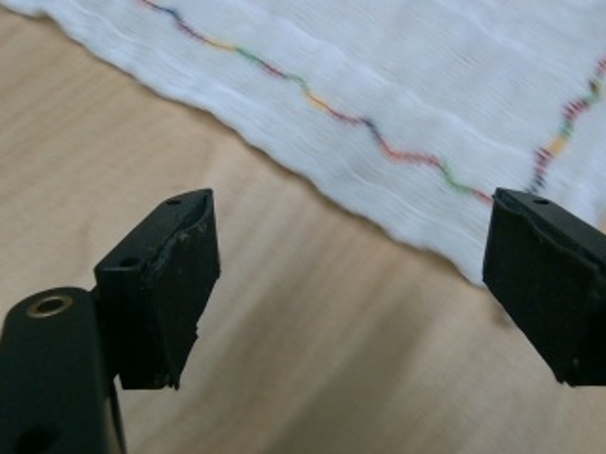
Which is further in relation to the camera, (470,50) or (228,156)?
(470,50)

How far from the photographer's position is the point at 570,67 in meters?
0.17

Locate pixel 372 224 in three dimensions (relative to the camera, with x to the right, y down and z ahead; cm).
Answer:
(2.3, -0.1, 13.5)

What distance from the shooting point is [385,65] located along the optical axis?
163 mm

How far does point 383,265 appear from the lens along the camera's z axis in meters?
0.13

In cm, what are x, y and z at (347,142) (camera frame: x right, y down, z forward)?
(1.6, -3.0, 14.8)

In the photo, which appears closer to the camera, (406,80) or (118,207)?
(118,207)

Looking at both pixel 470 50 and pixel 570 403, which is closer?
pixel 570 403

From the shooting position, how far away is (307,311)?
0.12 meters

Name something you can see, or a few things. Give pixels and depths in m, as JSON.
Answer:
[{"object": "cloth", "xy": [417, 86], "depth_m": 0.159}]

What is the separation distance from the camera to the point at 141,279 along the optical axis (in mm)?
68

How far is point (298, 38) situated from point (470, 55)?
0.07 m

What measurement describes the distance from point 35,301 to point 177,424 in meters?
0.06

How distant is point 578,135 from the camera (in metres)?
0.15

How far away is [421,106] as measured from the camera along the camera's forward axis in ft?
0.51

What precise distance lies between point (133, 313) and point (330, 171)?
0.291 ft

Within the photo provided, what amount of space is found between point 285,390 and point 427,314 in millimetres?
48

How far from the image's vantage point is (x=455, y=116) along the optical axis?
153 mm
